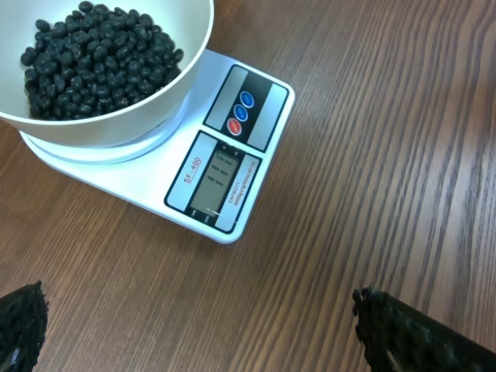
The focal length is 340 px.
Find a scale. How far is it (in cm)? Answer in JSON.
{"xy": [189, 171], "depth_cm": 25.7}
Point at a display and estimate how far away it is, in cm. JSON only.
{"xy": [214, 184], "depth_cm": 25.7}
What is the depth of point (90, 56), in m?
0.249
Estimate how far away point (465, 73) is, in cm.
32.8
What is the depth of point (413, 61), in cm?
33.1
